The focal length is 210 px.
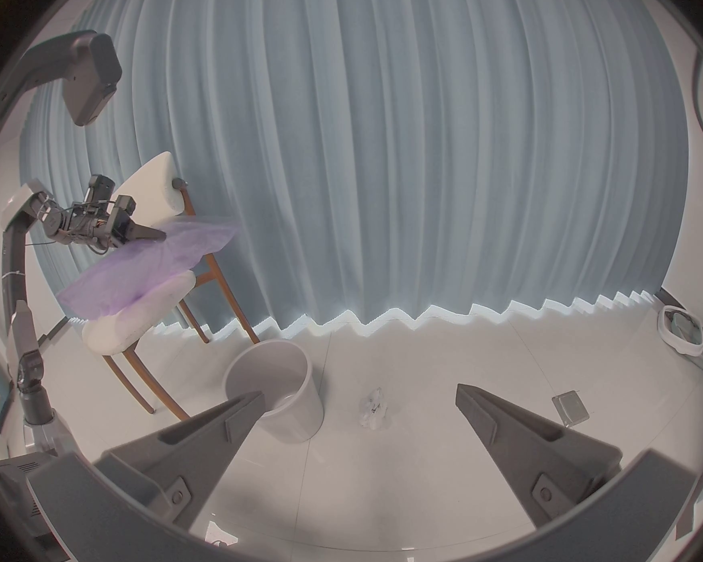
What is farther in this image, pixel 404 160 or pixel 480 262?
pixel 480 262

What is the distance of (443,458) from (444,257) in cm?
66.7

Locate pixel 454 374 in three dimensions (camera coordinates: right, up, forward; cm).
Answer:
(35.2, -31.7, 61.9)

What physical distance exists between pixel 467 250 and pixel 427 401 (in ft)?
1.855

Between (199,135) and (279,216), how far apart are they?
0.450 meters

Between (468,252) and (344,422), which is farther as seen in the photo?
(468,252)

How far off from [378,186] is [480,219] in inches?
15.22

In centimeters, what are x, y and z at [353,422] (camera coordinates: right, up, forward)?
(0.2, -40.7, 52.2)

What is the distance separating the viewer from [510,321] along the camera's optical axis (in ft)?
2.605

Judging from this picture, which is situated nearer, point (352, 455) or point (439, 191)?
point (352, 455)

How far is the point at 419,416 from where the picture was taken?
0.512 meters

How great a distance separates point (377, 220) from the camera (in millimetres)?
720

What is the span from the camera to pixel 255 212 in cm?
70.8

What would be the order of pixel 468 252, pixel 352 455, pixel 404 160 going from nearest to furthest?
pixel 352 455
pixel 404 160
pixel 468 252

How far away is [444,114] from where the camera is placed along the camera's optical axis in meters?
0.494

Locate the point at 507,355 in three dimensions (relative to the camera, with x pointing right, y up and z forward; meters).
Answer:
(0.602, -0.283, 0.643)

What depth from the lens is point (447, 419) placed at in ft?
1.601

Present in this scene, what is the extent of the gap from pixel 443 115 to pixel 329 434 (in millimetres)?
991

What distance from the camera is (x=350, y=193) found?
0.654 meters

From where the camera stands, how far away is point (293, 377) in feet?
1.930

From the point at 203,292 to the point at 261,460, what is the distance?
0.731 metres

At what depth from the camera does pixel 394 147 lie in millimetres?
558

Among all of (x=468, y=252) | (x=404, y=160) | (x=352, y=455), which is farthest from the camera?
(x=468, y=252)
